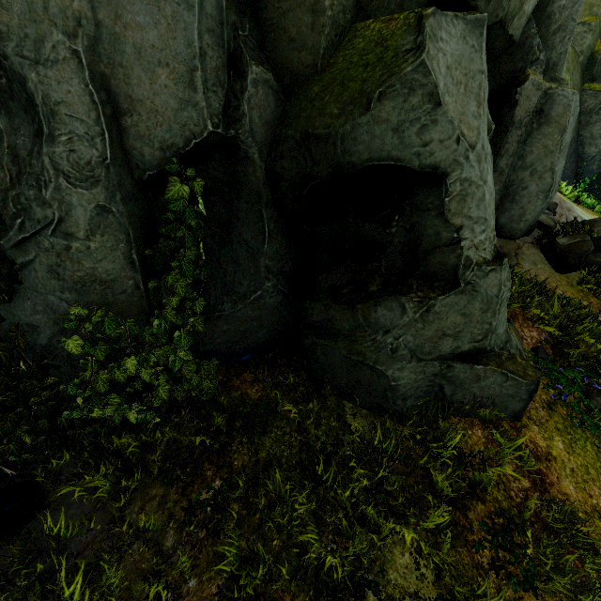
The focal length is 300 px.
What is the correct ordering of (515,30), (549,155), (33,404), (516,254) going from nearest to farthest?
(33,404), (515,30), (549,155), (516,254)

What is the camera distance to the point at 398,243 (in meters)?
3.75

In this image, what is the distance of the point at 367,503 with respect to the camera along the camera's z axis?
3.12 metres

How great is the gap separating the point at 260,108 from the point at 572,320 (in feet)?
20.8

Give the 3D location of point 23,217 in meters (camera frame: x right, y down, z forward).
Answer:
(-2.56, -0.77, 2.79)

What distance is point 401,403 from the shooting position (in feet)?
12.6

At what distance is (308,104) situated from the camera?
321cm

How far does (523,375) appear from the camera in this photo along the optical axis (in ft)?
12.3

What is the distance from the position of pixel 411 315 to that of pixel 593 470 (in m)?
3.16

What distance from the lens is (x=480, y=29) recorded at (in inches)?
122

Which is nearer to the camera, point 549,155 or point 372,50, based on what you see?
point 372,50

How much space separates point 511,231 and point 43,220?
7518 mm

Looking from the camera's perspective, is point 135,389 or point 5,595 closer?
point 5,595

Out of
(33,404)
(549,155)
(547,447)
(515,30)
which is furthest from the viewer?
(549,155)

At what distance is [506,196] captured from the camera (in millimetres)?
5949

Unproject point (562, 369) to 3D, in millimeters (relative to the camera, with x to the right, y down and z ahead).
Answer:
(4162, 1095, 4766)

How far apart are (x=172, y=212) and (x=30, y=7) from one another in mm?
1741

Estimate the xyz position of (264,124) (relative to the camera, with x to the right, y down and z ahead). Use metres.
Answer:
(-0.40, -1.96, 3.34)

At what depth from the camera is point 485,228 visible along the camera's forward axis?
3412mm

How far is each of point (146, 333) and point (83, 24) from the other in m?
2.83

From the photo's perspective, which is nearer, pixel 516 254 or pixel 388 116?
pixel 388 116

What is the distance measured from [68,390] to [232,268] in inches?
92.9

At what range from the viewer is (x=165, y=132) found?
2.95 metres
